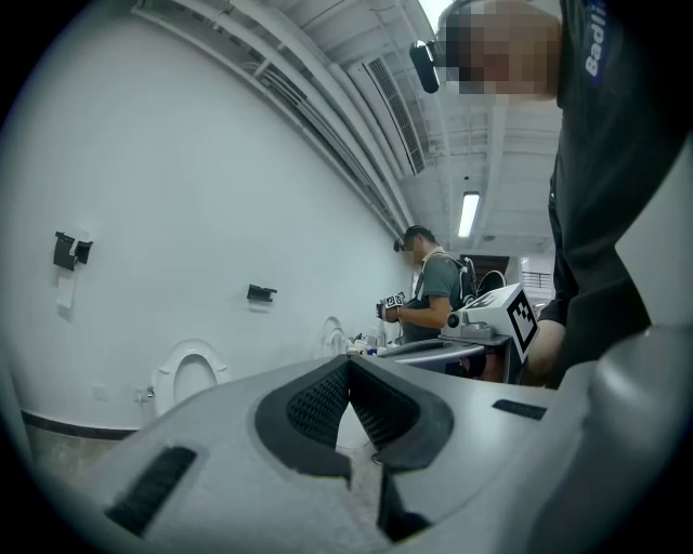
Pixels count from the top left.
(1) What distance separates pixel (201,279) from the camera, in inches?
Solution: 30.0 inches
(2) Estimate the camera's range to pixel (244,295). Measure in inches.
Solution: 38.7 inches
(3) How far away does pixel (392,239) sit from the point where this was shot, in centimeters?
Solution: 323.2 centimeters
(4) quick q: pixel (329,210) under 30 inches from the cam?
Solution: no
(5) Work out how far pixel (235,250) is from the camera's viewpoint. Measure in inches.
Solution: 36.3 inches
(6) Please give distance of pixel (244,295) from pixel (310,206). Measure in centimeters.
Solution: 95.7 centimeters
